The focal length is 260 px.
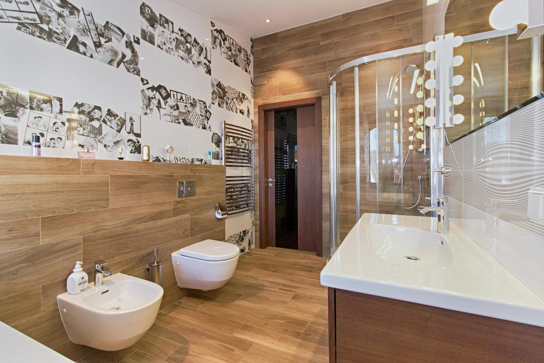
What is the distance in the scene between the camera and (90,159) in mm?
1679

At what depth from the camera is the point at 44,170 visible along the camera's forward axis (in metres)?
1.44

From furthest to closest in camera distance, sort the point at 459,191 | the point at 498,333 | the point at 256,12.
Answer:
the point at 256,12, the point at 459,191, the point at 498,333

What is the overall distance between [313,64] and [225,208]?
2127 millimetres

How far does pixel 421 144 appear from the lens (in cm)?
216

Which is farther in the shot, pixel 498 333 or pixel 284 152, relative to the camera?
pixel 284 152

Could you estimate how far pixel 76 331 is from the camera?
4.75ft

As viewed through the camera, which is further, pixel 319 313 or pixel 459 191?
pixel 319 313

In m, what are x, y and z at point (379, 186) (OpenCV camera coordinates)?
(0.97, 0.05, 2.32)

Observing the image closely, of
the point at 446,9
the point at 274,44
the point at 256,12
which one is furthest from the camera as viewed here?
the point at 274,44

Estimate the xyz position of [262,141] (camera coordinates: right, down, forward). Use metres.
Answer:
(-0.13, -0.56, 3.66)

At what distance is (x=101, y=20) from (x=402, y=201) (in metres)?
2.69

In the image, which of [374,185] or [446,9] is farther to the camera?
[374,185]

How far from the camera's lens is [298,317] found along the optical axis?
77.4 inches

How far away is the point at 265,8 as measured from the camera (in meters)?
2.85

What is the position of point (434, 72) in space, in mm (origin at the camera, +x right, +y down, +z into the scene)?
(1061, -713, 1675)

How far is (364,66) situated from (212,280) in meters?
2.34

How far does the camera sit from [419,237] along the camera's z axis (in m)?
1.28

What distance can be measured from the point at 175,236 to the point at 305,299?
1278 millimetres

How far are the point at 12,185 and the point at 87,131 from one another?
539 mm

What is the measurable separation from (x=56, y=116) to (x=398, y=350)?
2.03 m

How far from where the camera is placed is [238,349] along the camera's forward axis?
1.62m

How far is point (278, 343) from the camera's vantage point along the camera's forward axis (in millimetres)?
1675
